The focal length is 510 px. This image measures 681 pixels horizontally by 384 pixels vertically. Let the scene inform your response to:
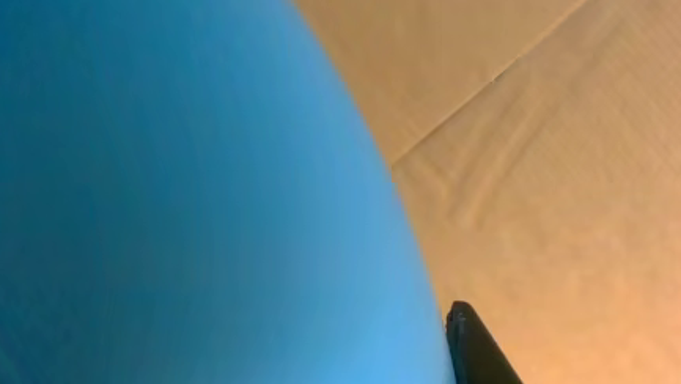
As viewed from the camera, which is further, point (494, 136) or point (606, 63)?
point (494, 136)

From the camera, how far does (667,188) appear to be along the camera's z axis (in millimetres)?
407

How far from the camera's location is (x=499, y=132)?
460mm

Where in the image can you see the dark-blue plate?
(125, 164)

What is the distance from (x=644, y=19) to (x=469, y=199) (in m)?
0.23

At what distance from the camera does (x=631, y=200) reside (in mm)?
428

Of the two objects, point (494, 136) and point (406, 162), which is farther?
point (406, 162)

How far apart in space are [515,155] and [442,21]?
0.14 meters

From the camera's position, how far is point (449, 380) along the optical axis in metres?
0.07

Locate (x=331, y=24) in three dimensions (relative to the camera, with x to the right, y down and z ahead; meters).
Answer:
(-0.008, -0.164, 0.493)

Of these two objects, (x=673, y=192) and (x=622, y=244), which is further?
(x=622, y=244)

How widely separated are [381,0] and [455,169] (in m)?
0.18

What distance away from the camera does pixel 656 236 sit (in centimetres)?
43.3

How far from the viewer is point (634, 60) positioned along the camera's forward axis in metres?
0.37

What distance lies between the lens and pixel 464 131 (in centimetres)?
47.7

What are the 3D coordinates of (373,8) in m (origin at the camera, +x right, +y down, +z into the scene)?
(0.031, -0.169, 0.461)

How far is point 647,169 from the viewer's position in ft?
1.34
